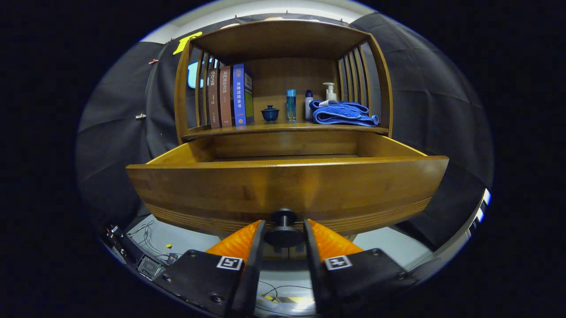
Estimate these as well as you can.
Input: Depth estimate for the folded blue towel at (342, 113), please. Reply in plain English.
Output: It's roughly 32.4 centimeters from the lens.
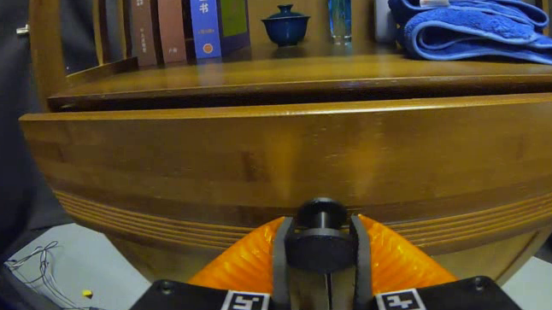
Input: Depth estimate for the small dark lidded cup at (284, 25), please. Reply in plain English.
Output: It's roughly 35.3 centimeters from the lens.
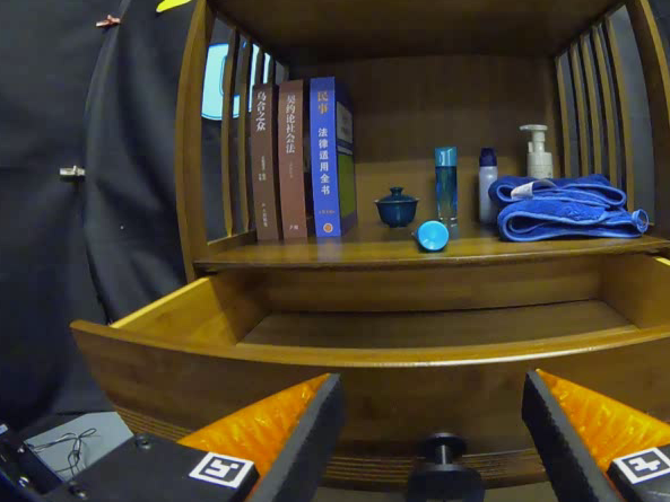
Input: Depth estimate for the spot at pixel (353, 107), please. Reply in plain English.
Output: It's roughly 64.1 centimeters from the lens.
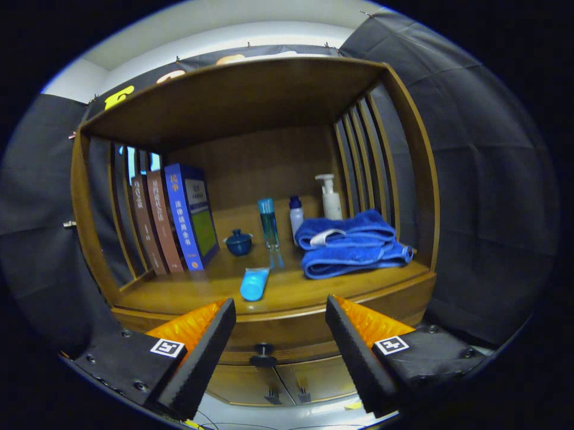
Input: Depth estimate for the blue cap at (295, 202), please. Reply in plain English.
Output: It's roughly 46.1 centimeters from the lens.
